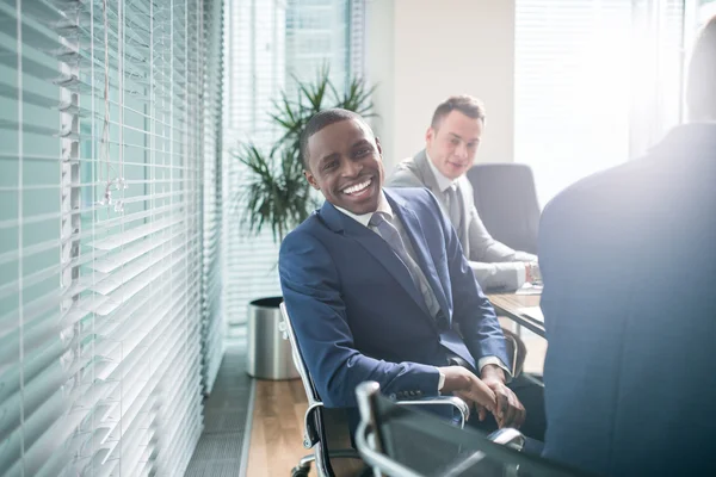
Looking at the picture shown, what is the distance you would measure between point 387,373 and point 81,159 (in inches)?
31.3

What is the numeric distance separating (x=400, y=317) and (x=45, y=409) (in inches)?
32.9

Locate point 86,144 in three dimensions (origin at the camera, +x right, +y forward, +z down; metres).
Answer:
(-1.36, 3.28, -0.47)

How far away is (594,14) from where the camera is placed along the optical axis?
4461 millimetres

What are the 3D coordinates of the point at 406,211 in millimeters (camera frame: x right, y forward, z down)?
(137, 1856, -76)

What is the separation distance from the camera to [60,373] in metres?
1.23

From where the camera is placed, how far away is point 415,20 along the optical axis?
4.09 metres

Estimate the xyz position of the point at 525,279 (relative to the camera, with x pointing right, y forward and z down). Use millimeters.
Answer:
(639, 2496, 157)

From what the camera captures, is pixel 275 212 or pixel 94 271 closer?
pixel 94 271

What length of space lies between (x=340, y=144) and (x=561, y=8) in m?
3.36

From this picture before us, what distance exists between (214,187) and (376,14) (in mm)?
1607

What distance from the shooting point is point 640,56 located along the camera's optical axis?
14.5 ft

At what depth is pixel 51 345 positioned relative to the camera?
4.04ft

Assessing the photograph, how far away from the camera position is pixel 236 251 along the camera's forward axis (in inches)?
177

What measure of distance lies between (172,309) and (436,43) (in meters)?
2.60

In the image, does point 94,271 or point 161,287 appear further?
point 161,287

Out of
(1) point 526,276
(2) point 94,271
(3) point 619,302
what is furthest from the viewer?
(1) point 526,276

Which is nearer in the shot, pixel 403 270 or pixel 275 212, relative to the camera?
pixel 403 270

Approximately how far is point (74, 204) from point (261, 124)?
10.5 ft

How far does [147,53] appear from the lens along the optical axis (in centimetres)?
198

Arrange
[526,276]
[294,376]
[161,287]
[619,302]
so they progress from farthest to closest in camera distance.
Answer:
[294,376] → [526,276] → [161,287] → [619,302]

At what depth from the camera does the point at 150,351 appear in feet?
6.35

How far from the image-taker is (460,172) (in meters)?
2.88
